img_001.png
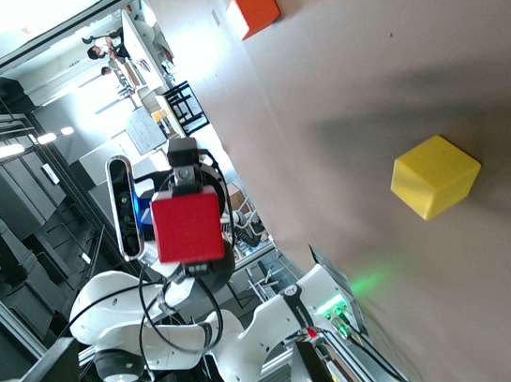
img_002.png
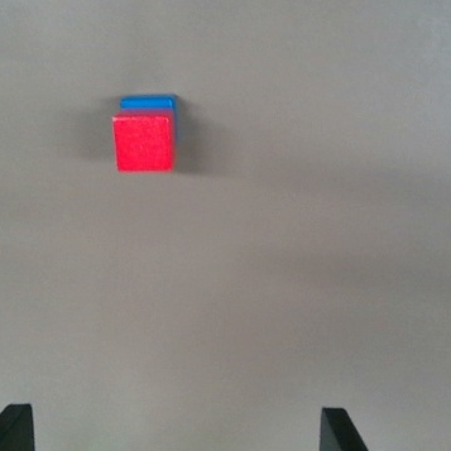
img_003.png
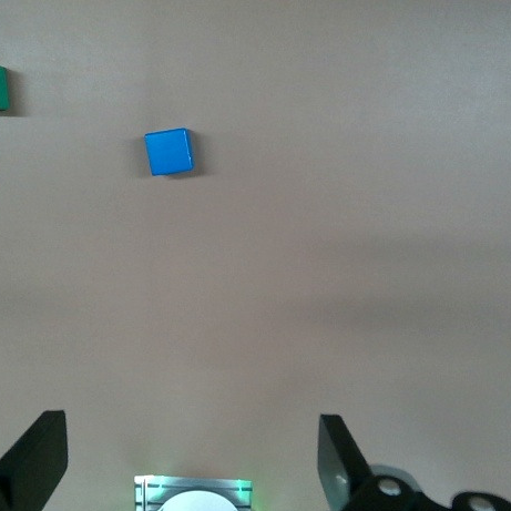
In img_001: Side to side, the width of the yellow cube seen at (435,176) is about 6.8 centimeters.
